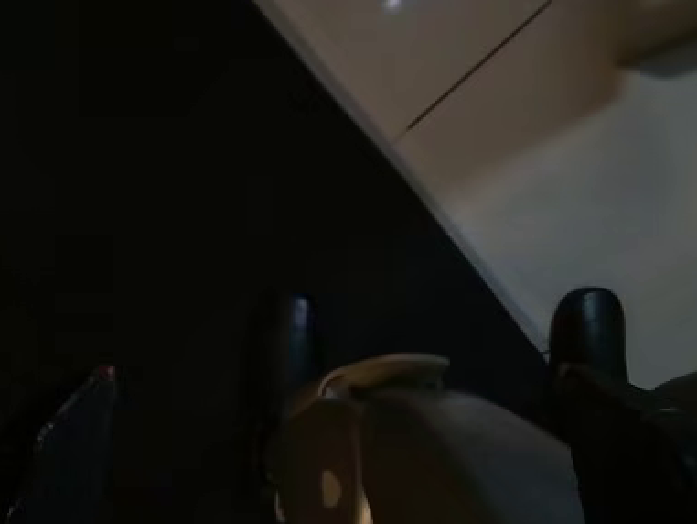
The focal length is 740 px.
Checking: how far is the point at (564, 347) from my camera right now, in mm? 617 mm
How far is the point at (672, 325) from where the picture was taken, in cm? 64.0 cm
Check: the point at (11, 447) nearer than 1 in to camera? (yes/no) no
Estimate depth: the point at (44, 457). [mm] 79 mm
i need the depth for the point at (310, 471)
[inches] 11.3 in
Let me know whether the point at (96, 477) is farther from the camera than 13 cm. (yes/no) no
